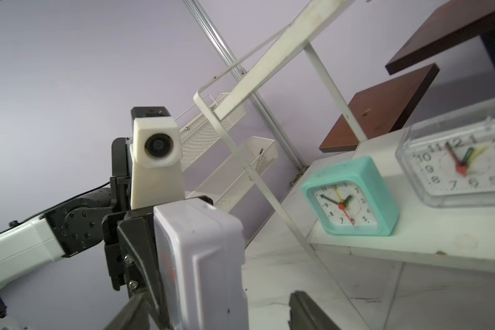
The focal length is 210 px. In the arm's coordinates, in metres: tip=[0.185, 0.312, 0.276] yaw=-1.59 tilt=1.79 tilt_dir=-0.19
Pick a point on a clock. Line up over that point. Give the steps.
Clock: at (347, 192)
Going straight down, the gripper lands at: (218, 304)
Offset right in the image ~ 0.106 m
Offset up in the image ~ 0.103 m
Image right, in the arm's axes = (cos(yaw), sin(yaw)) = (cos(-1.59), sin(-1.59)) = (-0.019, -1.000)
Image up, in the arm's axes = (-sin(yaw), cos(yaw)) = (1.000, -0.019)
Move = offset right * image right + offset up * image up = 0.106 * (-0.019, -1.000) + 0.103 * (1.000, -0.019) = (0.101, -0.108) m
New position = tip + move = (0.185, 0.312) + (0.101, -0.108) = (0.286, 0.204) m
Distance to move = sqrt(0.101**2 + (-0.108)**2) = 0.148 m
Already lined up (within 0.02 m)? 0.148 >= 0.02, so no
